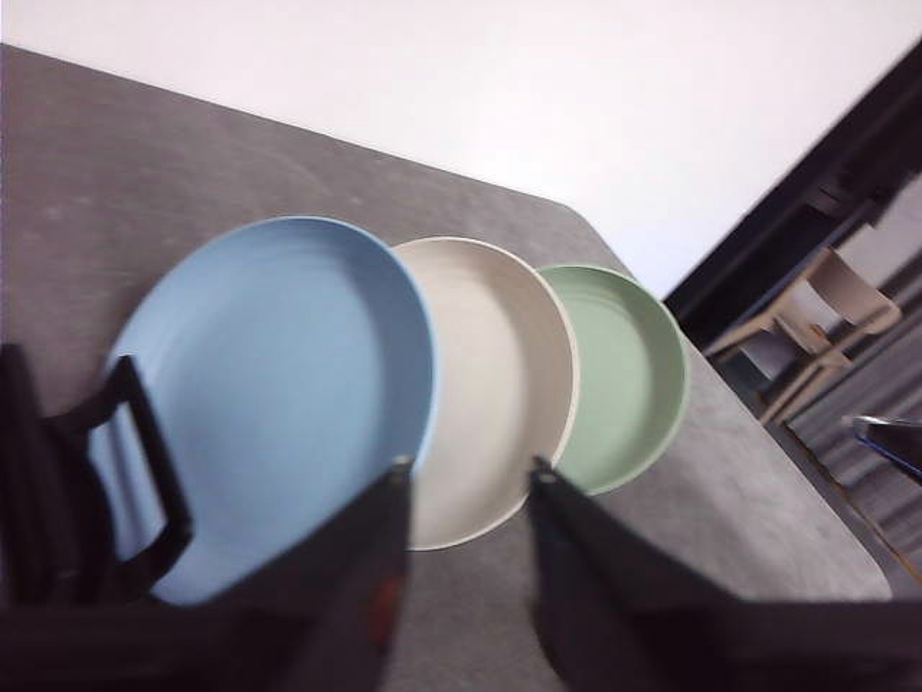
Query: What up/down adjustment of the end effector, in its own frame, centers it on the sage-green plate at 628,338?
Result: Down 11.0 centimetres.
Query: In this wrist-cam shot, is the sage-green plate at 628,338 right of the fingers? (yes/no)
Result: Yes.
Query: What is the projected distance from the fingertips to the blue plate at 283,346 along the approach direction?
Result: 21.8 centimetres.
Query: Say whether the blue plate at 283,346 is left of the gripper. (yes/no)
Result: Yes.
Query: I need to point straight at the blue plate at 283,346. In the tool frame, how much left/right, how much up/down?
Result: Left 10.3 centimetres, then down 5.3 centimetres.
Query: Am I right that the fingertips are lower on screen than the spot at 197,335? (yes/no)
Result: Yes.
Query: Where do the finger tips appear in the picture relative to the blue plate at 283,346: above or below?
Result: Below.
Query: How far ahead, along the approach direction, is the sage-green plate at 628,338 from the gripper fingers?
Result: 39.3 centimetres.
